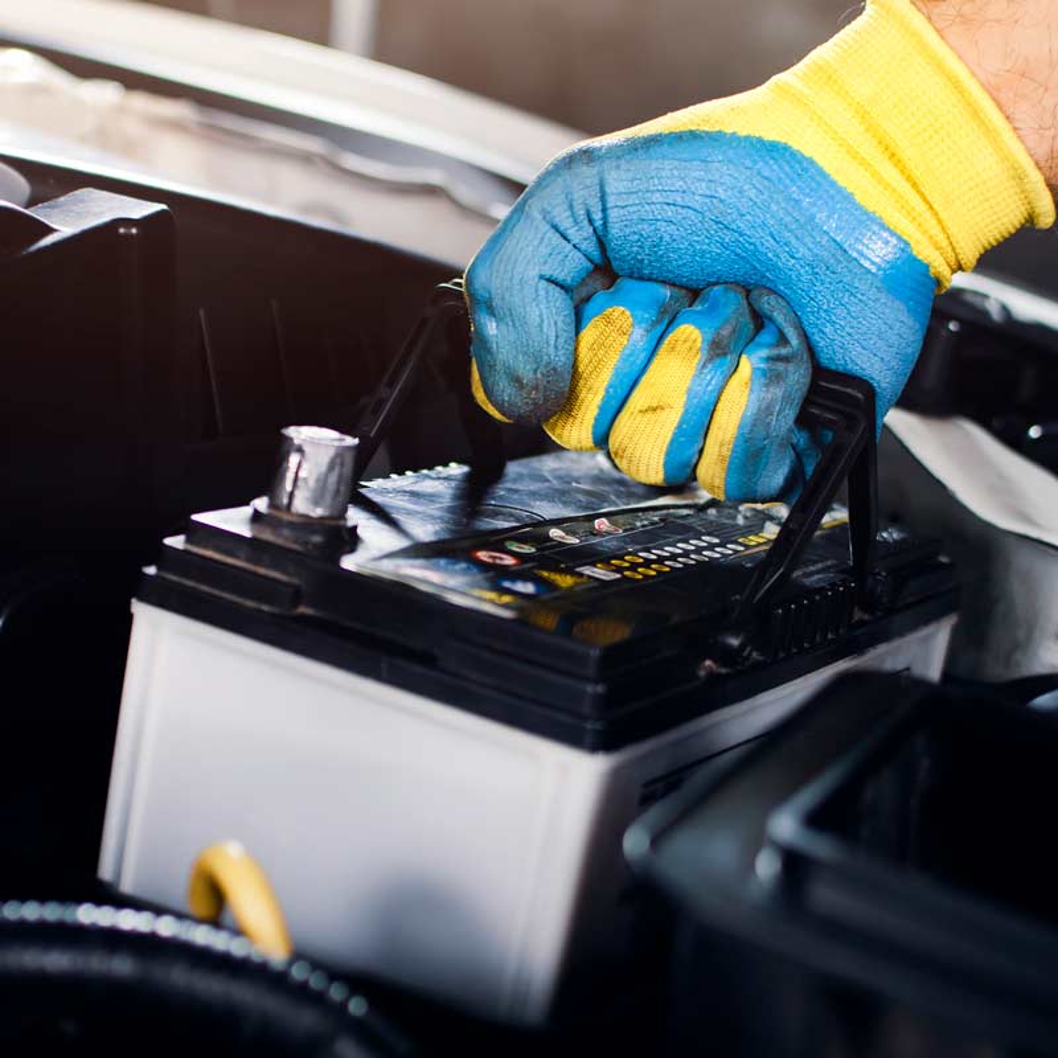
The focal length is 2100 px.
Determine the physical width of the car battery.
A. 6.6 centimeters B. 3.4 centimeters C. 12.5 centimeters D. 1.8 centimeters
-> C. 12.5 centimeters
